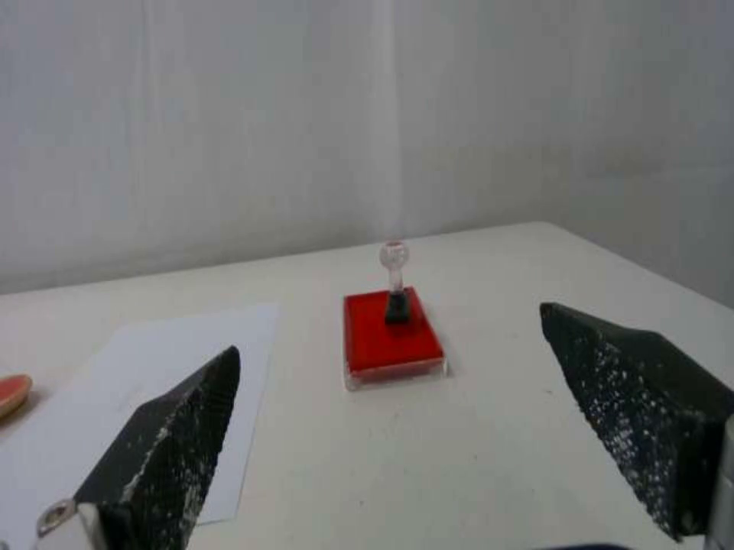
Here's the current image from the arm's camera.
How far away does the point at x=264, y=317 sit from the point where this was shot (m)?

0.476

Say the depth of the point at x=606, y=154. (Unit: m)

0.681

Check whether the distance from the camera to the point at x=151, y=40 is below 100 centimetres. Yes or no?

Yes

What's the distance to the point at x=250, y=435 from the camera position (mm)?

296

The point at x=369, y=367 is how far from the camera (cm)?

33.5

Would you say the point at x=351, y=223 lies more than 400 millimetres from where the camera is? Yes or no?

Yes

